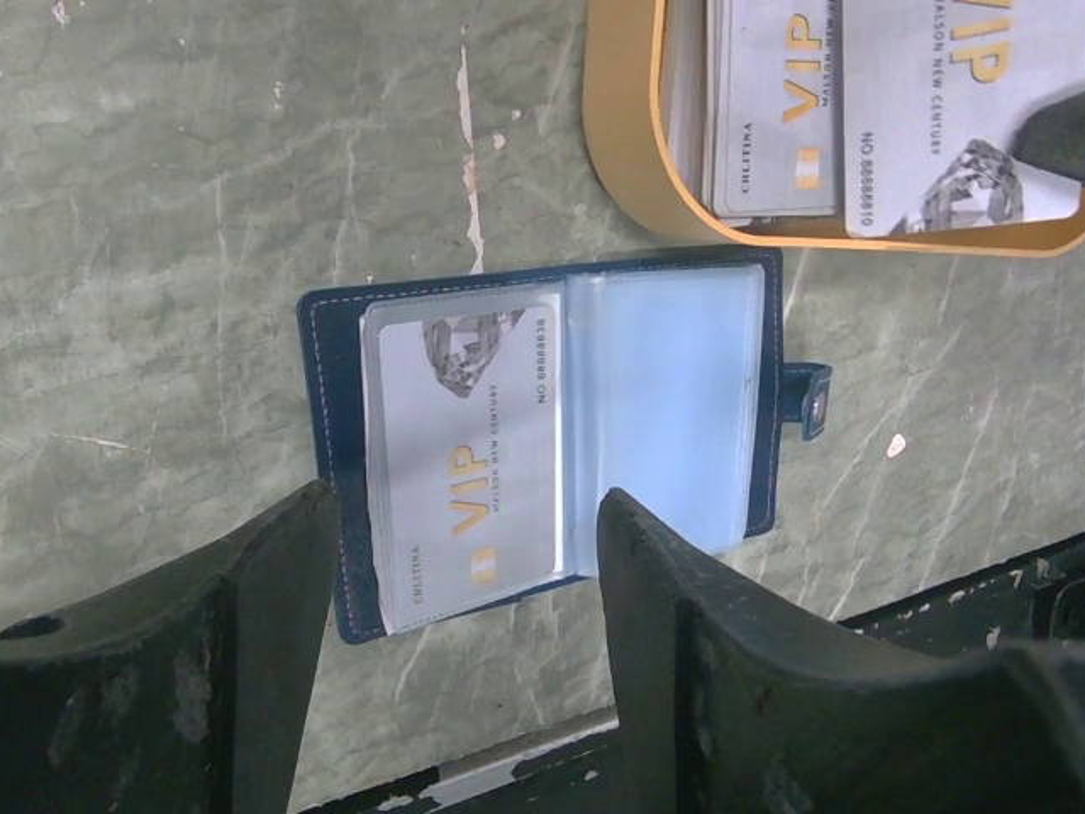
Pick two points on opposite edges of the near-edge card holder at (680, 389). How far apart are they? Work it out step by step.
True span ~ 9.6 cm
Endpoints: (554, 269), (593, 574)
Apparent span = sqrt((593 - 554)**2 + (574 - 269)**2) = 307 px
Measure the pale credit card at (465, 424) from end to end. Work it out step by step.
True span ~ 9.2 cm
Endpoints: (461, 296), (472, 607)
Apparent span = sqrt((472 - 461)**2 + (607 - 296)**2) = 311 px
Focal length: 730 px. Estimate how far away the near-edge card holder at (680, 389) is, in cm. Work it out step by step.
Depth = focal length * true span / apparent span = 730 * 9.6 / 307 = 22.8 cm
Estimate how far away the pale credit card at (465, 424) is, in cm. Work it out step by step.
Depth = focal length * true span / apparent span = 730 * 9.2 / 311 = 21.6 cm
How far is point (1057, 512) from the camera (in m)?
0.346
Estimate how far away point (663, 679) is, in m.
0.091
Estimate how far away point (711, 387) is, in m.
0.233
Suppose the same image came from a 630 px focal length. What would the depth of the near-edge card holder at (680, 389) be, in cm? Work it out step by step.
Depth = focal length * true span / apparent span = 630 * 9.6 / 307 = 19.7 cm
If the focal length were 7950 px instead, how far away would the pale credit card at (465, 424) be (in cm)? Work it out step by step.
Depth = focal length * true span / apparent span = 7950 * 9.2 / 311 = 235.2 cm
